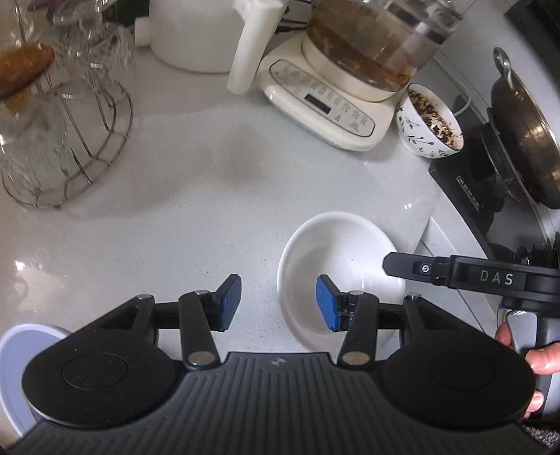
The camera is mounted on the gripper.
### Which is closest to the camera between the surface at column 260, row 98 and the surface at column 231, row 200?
I'd say the surface at column 231, row 200.

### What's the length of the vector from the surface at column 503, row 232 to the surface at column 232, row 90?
Roughly 22.0 inches.

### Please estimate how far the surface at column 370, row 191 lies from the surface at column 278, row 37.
Approximately 9.9 inches.

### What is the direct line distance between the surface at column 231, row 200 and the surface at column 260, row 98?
~5.3 inches

